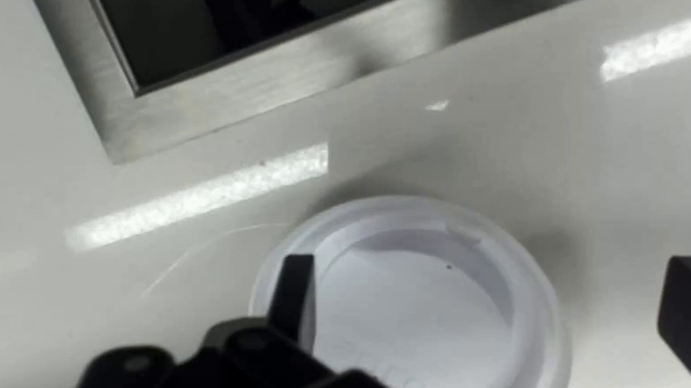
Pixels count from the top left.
Prompt: Find out if the point at (x=250, y=70) is farther than 400 mm from the camera
A) No
B) Yes
Response: A

Prompt: Now find how far the white round lid at (x=413, y=322) is from the point at (x=225, y=339).
A) 94 mm
B) 171 mm
Response: A

Prompt: How far are the point at (x=250, y=70) and the point at (x=533, y=104) from each other?
A) 52 mm
B) 78 mm
Response: B

Prompt: Distance of the white round lid at (x=413, y=322) from the lens?
A) 199 mm
B) 127 mm
Response: A

Prompt: the depth at the point at (x=48, y=147)?
A) 48 mm
B) 204 mm
C) 422 mm
D) 98 mm
Response: B

Prompt: How far from the camera would you say the point at (x=533, y=104) is?
A) 81 mm
B) 172 mm
C) 18 mm
D) 38 mm
Response: B

Prompt: What distance separates the point at (x=225, y=339) from the camera?
A) 213 mm
B) 116 mm
C) 64 mm
Response: B

